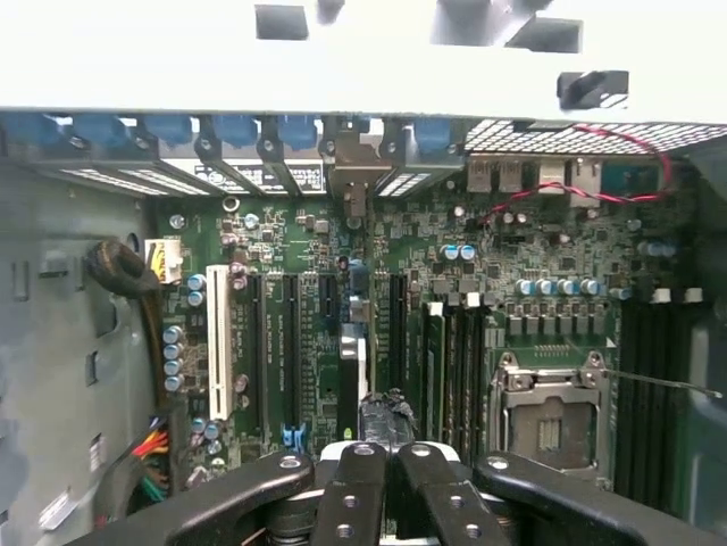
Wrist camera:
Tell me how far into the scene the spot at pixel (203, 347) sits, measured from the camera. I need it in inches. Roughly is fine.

roughly 10 inches

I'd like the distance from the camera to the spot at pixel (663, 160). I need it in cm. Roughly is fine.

roughly 24 centimetres

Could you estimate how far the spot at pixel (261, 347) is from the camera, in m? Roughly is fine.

roughly 0.27 metres

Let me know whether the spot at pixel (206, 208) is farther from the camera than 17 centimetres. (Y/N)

Y

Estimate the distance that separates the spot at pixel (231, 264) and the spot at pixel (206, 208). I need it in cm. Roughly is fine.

roughly 4 centimetres

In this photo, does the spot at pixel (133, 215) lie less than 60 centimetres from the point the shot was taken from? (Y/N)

Y

